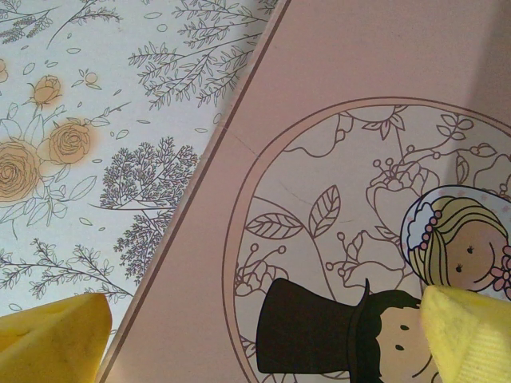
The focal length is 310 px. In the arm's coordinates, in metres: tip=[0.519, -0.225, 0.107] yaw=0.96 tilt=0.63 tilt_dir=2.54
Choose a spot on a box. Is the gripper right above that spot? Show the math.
Box: at (383, 80)
Going straight down, the gripper lands at: (264, 305)
Error right in the picture ≈ 0.042 m
Error up in the picture ≈ 0.071 m
Picture right, in the arm's axes = (cos(yaw), sin(yaw)) = (cos(0.96), sin(0.96)) = (0.574, 0.819)
Picture up, in the arm's axes = (-sin(yaw), cos(yaw)) = (-0.819, 0.574)
Move = error right × picture right + error up × picture up = 0.042 × (0.574, 0.819) + 0.071 × (-0.819, 0.574) = (-0.034, 0.075) m
Goal = tip + move = (0.519, -0.225) + (-0.034, 0.075) = (0.485, -0.150) m
Length of the move = √((-0.034)² + 0.075²) = 0.082 m
Lined up (within 0.02 m)? 0.082 ≥ 0.02, so no
